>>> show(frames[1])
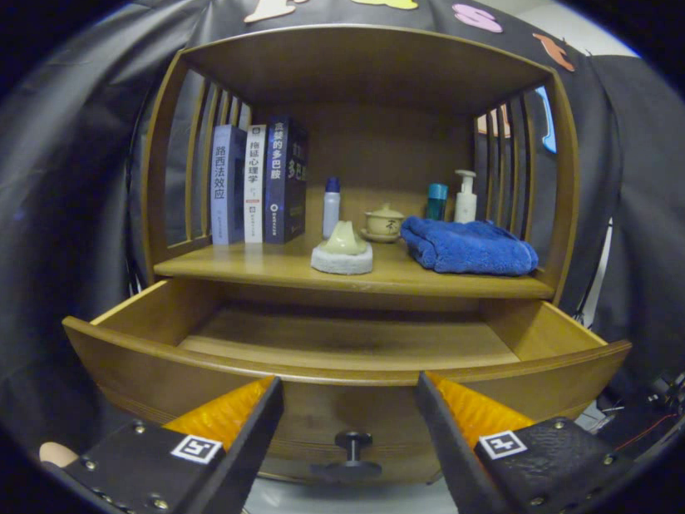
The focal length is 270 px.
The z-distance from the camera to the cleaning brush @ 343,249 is 31.0 centimeters.
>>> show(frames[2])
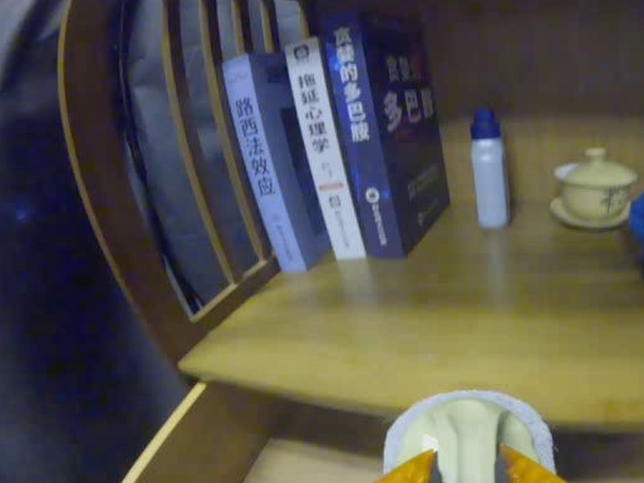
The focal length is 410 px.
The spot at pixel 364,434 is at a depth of 32.5 centimeters.
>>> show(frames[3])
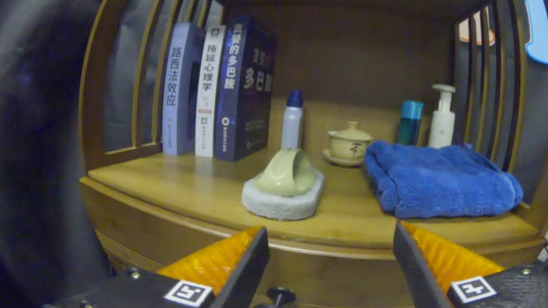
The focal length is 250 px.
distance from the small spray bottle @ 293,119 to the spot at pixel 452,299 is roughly 39.6 centimeters
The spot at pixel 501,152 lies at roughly 24.7 centimeters from the camera.
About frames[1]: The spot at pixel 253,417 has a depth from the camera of 9.0 centimeters.
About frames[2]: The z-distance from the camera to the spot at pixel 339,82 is 33.4 centimeters.
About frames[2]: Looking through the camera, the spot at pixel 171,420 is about 26.9 centimeters away.
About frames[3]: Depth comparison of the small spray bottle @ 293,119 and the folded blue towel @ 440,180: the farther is the small spray bottle.
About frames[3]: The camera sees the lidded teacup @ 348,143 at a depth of 40.2 centimeters.
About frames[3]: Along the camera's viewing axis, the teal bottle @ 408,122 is 39.5 centimeters out.
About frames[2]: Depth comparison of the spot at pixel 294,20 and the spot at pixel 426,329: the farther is the spot at pixel 294,20.
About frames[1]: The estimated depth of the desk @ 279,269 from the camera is 32.0 centimeters.
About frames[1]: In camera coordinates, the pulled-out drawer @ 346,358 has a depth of 32.2 centimeters.
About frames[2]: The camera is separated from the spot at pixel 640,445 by 20.3 centimeters.
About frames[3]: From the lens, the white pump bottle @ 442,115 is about 37.3 centimeters away.
